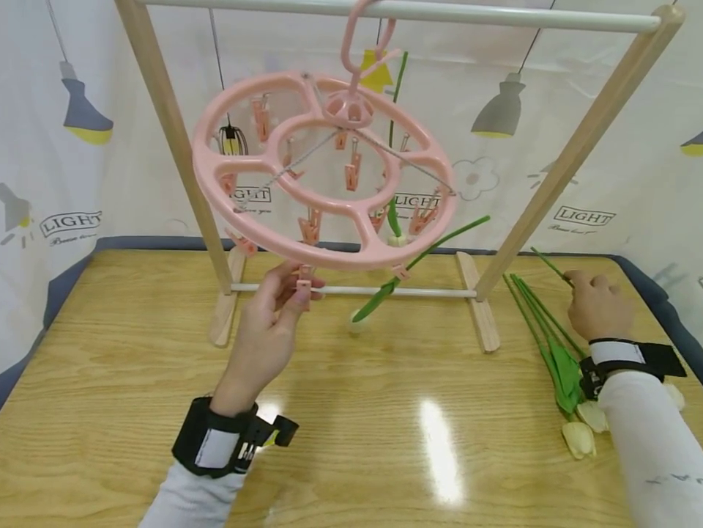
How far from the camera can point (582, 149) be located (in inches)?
15.21

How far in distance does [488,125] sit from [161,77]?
16.60 inches

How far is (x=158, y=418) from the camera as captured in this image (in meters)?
0.48

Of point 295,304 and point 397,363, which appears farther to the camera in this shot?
point 397,363

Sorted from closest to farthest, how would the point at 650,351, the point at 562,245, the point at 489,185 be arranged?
the point at 650,351 → the point at 489,185 → the point at 562,245

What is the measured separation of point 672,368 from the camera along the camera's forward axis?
1.328ft

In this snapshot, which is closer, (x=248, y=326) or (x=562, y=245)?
(x=248, y=326)

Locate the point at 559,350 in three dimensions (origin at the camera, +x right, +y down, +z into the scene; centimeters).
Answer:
(32.2, 14.9, 57.1)

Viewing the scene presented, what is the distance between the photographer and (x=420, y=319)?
609 millimetres

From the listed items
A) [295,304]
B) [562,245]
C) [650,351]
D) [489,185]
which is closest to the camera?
[295,304]

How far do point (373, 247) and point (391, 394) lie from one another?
278 mm

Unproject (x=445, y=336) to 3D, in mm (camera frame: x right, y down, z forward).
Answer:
(151, 128, 592)

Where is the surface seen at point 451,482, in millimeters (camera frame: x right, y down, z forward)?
(122, 297, 451)

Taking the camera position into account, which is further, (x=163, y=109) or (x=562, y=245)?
(x=562, y=245)

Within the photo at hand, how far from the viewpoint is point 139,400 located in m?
0.50

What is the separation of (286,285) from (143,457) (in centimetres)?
31.3

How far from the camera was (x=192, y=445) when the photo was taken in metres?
0.30

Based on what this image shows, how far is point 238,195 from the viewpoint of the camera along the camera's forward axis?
0.60 metres

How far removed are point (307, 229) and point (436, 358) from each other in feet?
1.01

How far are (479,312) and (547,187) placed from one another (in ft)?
0.85

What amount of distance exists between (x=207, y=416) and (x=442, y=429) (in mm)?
323

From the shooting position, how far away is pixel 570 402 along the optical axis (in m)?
0.50

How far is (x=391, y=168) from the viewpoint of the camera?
0.43 metres
